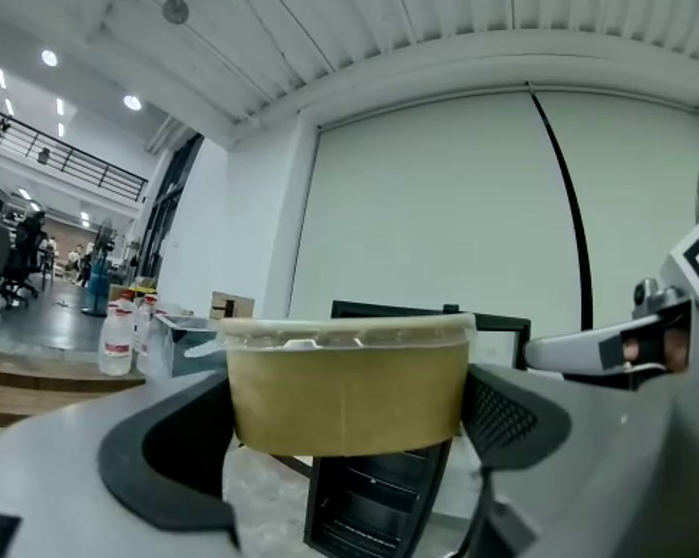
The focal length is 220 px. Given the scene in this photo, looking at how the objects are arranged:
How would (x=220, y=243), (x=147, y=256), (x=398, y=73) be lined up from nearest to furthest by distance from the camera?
(x=398, y=73) → (x=220, y=243) → (x=147, y=256)

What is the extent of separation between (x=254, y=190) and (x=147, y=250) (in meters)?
4.066

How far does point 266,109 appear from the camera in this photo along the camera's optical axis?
1691 mm

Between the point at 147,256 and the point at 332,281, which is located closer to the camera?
the point at 332,281

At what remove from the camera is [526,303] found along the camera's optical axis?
2.861 ft

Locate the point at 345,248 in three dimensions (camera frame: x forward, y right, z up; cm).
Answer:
(137.6, -2.7, 19.4)

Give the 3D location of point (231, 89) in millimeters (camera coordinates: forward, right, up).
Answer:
(1477, -1131, 1809)

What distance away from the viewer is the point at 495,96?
1030mm

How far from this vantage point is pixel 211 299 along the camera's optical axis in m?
1.631

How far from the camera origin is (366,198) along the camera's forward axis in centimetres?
136.3

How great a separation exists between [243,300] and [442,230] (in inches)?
52.51

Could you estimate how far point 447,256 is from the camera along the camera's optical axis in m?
1.083

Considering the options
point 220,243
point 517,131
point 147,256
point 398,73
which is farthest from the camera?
point 147,256

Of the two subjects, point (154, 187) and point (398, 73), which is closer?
point (398, 73)

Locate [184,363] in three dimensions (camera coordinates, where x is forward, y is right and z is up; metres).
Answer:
(0.894, -0.817, -0.438)

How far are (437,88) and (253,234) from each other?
5.766 feet

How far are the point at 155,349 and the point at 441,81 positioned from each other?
2.579 metres

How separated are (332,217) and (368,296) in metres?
0.616

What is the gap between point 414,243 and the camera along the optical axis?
46.33 inches

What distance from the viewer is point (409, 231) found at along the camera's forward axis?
119.9 centimetres

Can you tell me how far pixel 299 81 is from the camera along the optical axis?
1459 millimetres

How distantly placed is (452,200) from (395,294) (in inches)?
24.64

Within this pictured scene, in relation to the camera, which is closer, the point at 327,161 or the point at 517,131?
the point at 517,131
